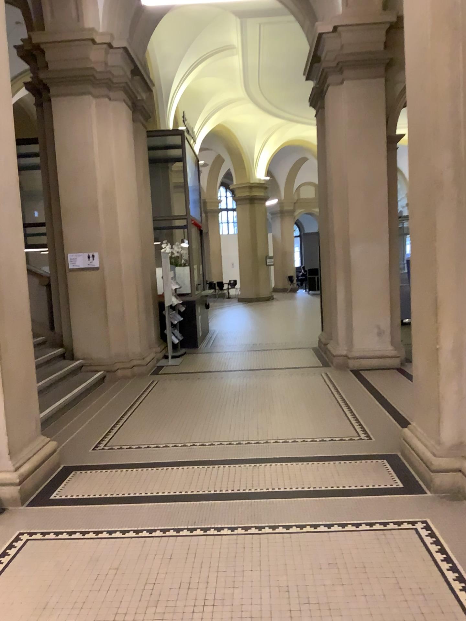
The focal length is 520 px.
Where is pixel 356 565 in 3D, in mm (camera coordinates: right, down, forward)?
(617, 1290, 2596)

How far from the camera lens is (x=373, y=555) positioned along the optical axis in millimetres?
2674

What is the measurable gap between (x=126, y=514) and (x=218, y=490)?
645 mm

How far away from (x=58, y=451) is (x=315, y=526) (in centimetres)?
233

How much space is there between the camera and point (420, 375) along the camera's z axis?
3.63 metres

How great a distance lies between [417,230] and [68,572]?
292 centimetres

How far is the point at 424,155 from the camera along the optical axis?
333 cm

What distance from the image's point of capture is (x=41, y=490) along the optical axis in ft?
12.0

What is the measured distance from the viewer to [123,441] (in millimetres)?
4535

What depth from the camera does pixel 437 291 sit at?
3381 mm

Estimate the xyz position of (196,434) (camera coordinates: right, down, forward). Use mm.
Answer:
(-335, 1126, 4629)

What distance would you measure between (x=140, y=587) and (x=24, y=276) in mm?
2381

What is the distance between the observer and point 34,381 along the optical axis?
13.1ft

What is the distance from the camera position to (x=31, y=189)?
411 cm

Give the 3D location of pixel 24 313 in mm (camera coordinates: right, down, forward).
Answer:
(-1563, 32, 3850)

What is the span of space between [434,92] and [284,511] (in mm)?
2785

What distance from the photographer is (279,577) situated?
8.30ft

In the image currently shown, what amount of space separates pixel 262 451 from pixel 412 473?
3.84 ft

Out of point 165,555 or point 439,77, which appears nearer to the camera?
point 165,555
